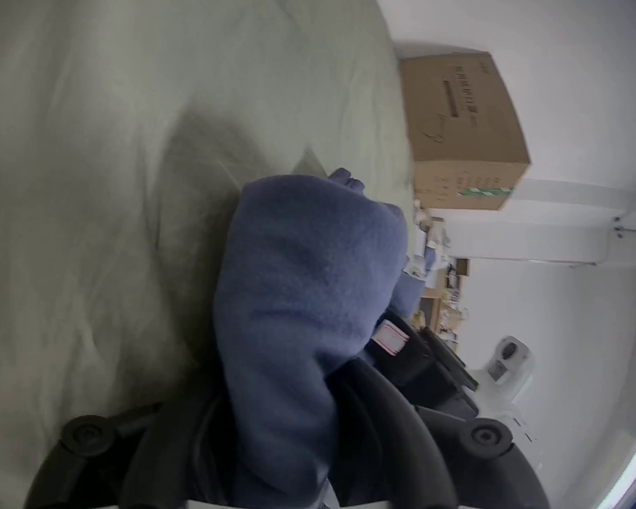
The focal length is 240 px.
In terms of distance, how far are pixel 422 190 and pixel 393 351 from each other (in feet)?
3.448

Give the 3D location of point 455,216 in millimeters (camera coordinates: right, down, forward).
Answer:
(1998, -512, 3138)

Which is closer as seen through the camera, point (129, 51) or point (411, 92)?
point (129, 51)

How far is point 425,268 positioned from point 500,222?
8.724 ft

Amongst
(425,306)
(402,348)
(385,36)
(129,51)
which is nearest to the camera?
(129,51)

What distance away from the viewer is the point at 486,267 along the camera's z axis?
284.4 cm

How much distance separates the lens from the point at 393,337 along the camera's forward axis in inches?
6.14

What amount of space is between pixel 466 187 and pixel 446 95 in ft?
1.302

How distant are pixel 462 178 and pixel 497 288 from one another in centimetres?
275.6

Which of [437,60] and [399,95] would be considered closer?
[399,95]

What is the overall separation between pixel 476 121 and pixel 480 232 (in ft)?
9.240

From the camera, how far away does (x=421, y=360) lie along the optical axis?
0.155 meters

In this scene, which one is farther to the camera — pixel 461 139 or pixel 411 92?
pixel 411 92

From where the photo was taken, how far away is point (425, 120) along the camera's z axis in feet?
2.660

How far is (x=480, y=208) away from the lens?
1113 millimetres

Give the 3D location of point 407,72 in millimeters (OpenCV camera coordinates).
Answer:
(442, -817, 865)

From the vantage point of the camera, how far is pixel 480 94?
0.716m

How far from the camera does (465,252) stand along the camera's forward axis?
303.8 cm

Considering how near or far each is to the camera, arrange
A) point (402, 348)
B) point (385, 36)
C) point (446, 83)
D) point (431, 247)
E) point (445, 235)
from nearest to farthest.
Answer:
point (402, 348), point (385, 36), point (446, 83), point (431, 247), point (445, 235)

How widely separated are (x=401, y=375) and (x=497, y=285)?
3.543m

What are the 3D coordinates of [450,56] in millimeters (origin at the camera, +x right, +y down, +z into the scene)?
(664, -900, 778)

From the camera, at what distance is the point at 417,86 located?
33.07 inches

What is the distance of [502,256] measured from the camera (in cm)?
278.5
